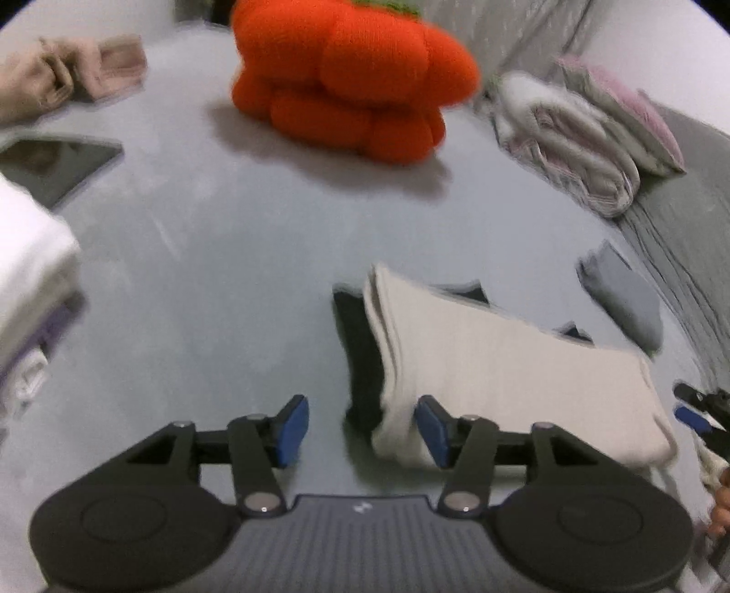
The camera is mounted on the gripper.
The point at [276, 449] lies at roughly 9 centimetres from the camera.
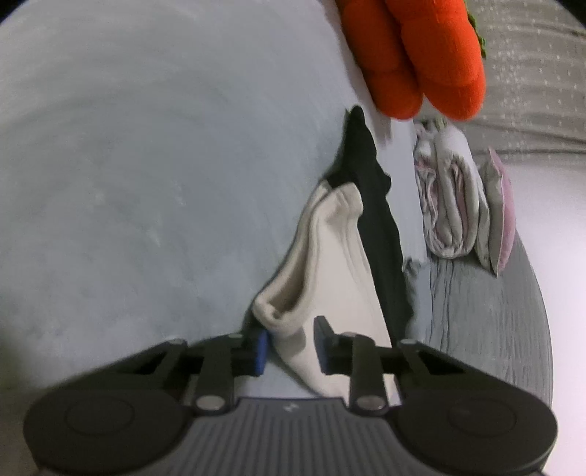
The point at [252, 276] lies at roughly 14 centimetres from the camera.
